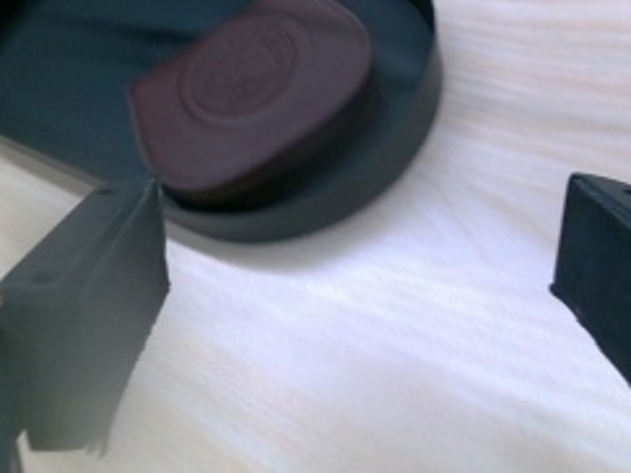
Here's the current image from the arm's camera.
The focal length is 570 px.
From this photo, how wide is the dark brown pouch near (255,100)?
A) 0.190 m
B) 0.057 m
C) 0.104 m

C

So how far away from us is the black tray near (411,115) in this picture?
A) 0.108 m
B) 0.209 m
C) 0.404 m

B

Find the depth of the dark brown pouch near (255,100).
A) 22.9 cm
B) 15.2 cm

A

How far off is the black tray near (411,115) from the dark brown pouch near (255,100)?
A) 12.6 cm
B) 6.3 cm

B

